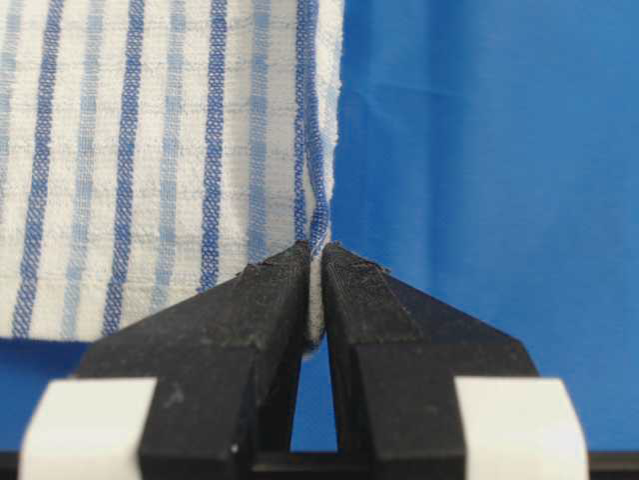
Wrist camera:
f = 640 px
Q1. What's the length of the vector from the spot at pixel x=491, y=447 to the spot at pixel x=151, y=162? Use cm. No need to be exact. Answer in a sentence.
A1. Going straight from the spot at pixel x=491, y=447 to the spot at pixel x=151, y=162 covers 14 centimetres.

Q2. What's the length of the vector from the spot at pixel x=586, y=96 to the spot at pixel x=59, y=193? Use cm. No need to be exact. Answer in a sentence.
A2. Going straight from the spot at pixel x=586, y=96 to the spot at pixel x=59, y=193 covers 18 centimetres.

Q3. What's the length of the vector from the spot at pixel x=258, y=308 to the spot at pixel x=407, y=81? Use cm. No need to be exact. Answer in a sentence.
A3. Going straight from the spot at pixel x=258, y=308 to the spot at pixel x=407, y=81 covers 13 centimetres.

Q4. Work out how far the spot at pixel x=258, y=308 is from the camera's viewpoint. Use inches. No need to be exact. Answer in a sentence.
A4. The spot at pixel x=258, y=308 sits 4 inches from the camera.

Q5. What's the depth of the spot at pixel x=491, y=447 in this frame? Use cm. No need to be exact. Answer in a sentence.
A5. In this image, the depth of the spot at pixel x=491, y=447 is roughly 7 centimetres.

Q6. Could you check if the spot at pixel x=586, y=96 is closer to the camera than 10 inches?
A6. Yes.

